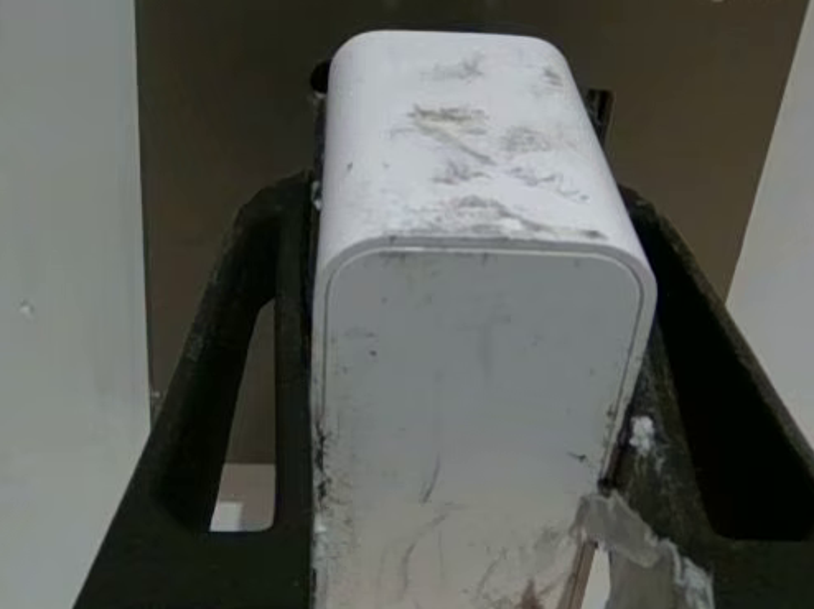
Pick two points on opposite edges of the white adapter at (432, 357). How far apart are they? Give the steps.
Physical span ≈ 3.0 cm
Opposite edges: (311, 353), (641, 364)
Apparent span = √((641 - 311)² + (364 - 353)²) = 330 px
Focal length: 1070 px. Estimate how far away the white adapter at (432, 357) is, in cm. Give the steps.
Distance = focal length · physical span / apparent span = 1070 · 3.0 / 330 = 9.7 cm
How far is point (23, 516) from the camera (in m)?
0.187
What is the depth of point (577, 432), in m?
0.102
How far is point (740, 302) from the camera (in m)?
0.166
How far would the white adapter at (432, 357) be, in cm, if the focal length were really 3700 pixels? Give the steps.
Distance = focal length · physical span / apparent span = 3700 · 3.0 / 330 = 33.6 cm
